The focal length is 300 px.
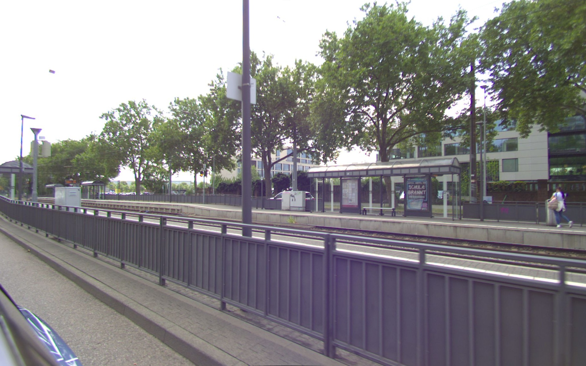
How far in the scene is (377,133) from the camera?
87.3ft

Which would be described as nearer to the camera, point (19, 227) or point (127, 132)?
point (19, 227)

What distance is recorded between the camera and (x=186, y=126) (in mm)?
48462

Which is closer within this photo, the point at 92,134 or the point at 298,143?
the point at 298,143

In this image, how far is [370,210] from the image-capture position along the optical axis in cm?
1768

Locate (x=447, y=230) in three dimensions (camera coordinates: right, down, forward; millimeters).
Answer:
(6053, 1775, 11567)

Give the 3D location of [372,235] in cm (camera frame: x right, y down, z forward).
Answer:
(349, 214, 1266)

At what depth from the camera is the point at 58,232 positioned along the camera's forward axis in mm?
7870

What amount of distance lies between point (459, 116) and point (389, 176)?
42.9ft

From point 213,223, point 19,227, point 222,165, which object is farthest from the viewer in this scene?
point 222,165

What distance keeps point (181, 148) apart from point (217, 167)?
6849 mm

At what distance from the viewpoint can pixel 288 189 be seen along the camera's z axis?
160 feet

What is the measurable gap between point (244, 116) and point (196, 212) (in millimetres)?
20878

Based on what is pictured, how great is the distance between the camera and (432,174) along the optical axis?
1436 centimetres

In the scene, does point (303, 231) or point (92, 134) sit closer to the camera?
point (303, 231)

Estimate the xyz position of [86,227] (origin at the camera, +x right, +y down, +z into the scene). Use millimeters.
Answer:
(-4256, 932, 6421)

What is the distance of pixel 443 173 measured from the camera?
1407cm

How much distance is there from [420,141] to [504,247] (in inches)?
1052

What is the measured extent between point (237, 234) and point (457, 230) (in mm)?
8798

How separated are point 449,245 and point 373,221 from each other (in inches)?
165

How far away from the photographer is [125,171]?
6687cm

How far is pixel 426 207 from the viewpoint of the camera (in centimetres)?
1613

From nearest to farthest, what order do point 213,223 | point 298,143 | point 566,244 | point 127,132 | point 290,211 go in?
point 566,244, point 213,223, point 290,211, point 298,143, point 127,132
